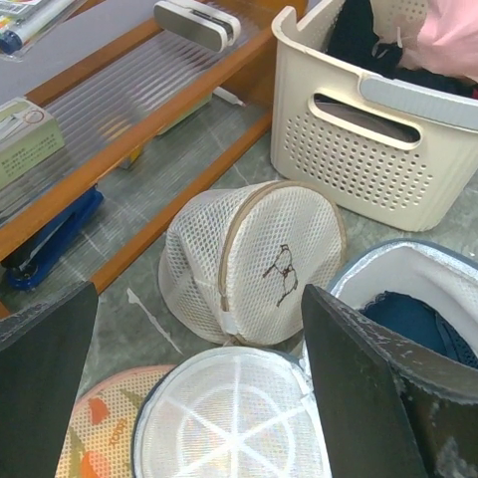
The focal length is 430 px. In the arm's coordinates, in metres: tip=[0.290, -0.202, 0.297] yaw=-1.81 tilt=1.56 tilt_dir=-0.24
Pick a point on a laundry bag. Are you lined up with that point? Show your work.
Laundry bag: pixel (256, 238)
Where the gripper would land if lowered vertically: (213, 449)
Offset right in the picture ≈ 0.035 m
Offset up in the picture ≈ 0.151 m
Picture right, in the arm's axes = (cos(yaw), sin(yaw)) = (cos(-1.81), sin(-1.81)) = (-0.237, -0.972)
Picture up, in the arm's axes = (-sin(yaw), cos(yaw)) = (0.972, -0.237)
Move = offset right × picture right + offset up × picture up = 0.035 × (-0.237, -0.972) + 0.151 × (0.972, -0.237) = (0.138, -0.070) m
Goal = tip + move = (0.290, -0.202) + (0.138, -0.070) = (0.428, -0.272) m
Distance to move = √(0.138² + (-0.070)²) = 0.155 m
Lined up (within 0.02 m)? 0.155 ≥ 0.02, so no
